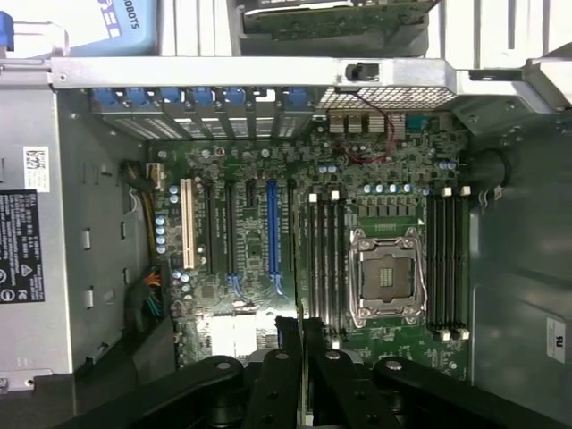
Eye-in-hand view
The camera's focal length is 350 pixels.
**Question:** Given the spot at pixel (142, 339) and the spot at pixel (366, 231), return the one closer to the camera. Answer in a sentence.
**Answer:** The nearer to the camera, of the spot at pixel (142, 339) and the spot at pixel (366, 231), is the spot at pixel (142, 339).

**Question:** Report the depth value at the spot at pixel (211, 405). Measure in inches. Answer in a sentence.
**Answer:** The z-distance from the camera to the spot at pixel (211, 405) is 3.6 inches.

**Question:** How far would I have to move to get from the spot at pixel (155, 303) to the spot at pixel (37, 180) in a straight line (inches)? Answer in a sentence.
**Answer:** The spot at pixel (155, 303) and the spot at pixel (37, 180) sit about 6.2 inches from each other.

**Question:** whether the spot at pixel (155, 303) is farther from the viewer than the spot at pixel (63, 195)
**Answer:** Yes

